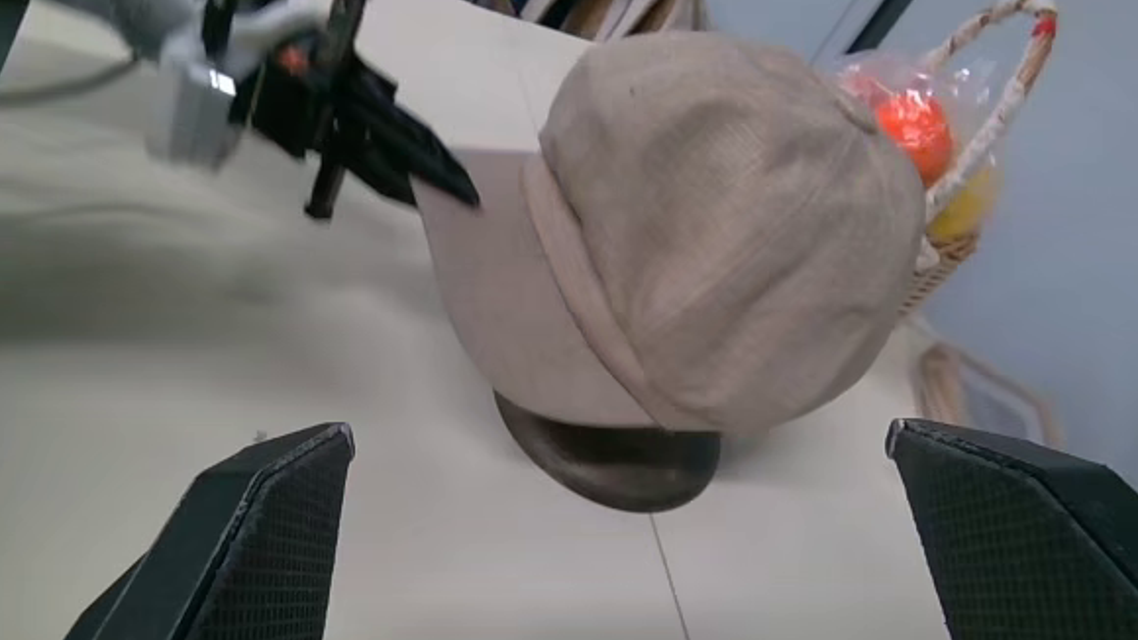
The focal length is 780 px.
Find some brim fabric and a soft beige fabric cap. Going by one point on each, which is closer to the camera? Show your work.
Brim fabric: at (515, 326), depth ≈ 38.1 cm
Soft beige fabric cap: at (699, 260), depth ≈ 34.2 cm
Compare the depths: 34.2 < 38.1
Closer to the camera: soft beige fabric cap
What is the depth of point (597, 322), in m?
0.380
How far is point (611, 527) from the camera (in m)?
0.447
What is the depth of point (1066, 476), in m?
0.075
